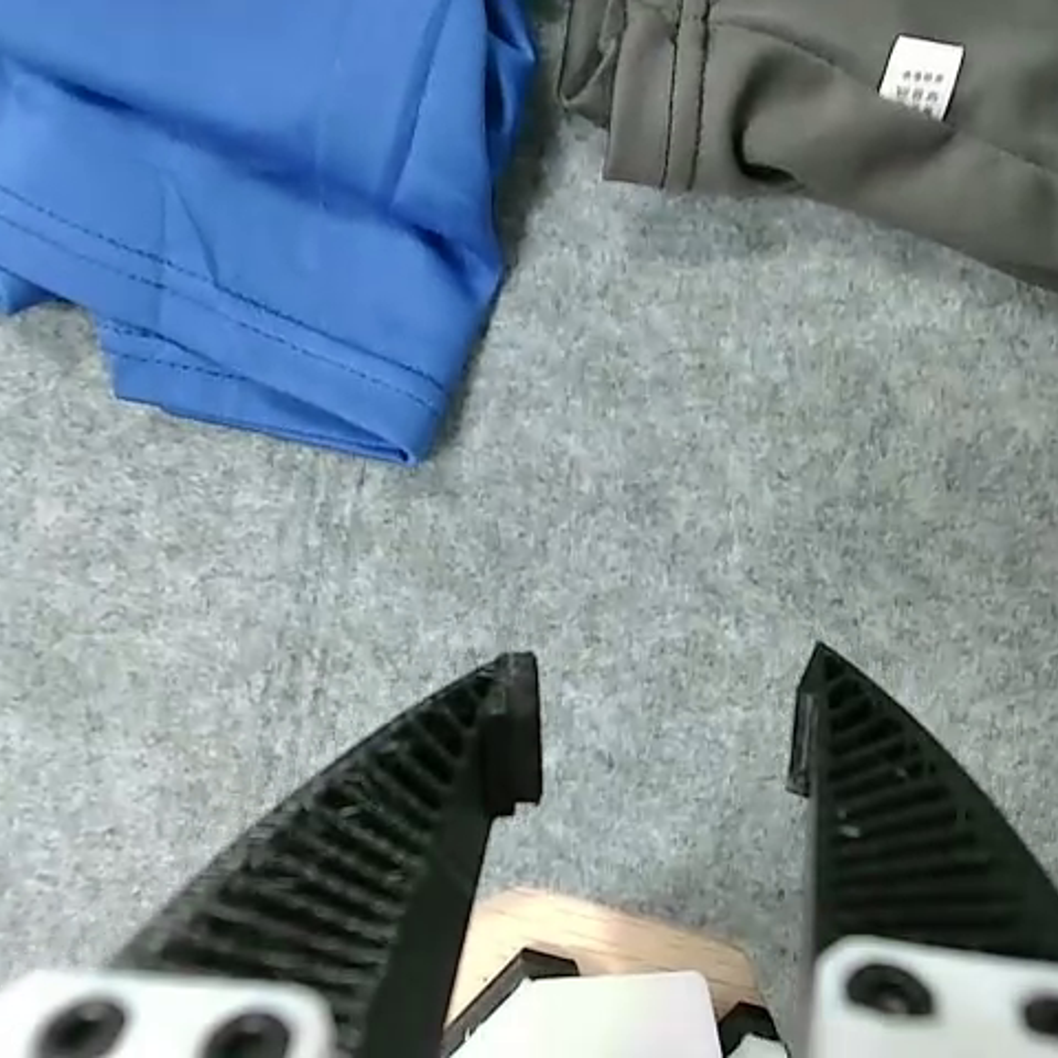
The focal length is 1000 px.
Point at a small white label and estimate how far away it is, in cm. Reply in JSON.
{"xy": [918, 71], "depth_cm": 22.9}
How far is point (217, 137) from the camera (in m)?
0.21
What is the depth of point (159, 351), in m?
0.23
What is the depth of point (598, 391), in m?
0.24
